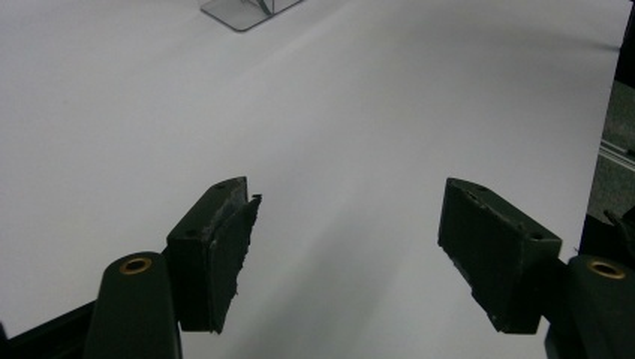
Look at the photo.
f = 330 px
- How far away from the viewer does the spot at <42, 189> sit? Answer in inches. Answer in JSON.
- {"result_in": 7.5}
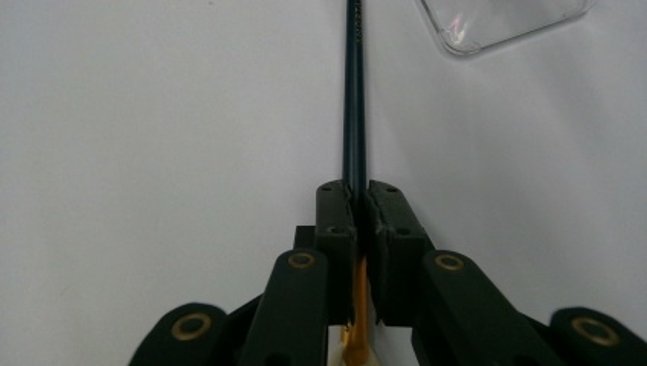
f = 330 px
- How far away from the viewer does the spot at <133, 77> sit? Answer in inches. Answer in JSON.
- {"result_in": 4.9}
